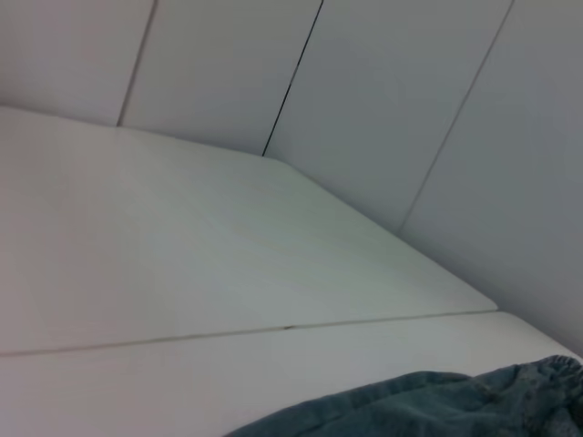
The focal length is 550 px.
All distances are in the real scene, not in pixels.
**Checking: how far is the spot at (15, 197) from the spot at (370, 124)?**
27.7 inches

**What's the distance to the spot at (15, 197) from the camera position?**
22.2 inches

**I'd like the distance from the camera to the spot at (240, 117).**
44.6 inches

**Give me the depth of the spot at (370, 124).**
42.8 inches

**Compute the depth of the spot at (385, 115) in camera coordinates.**
42.0 inches

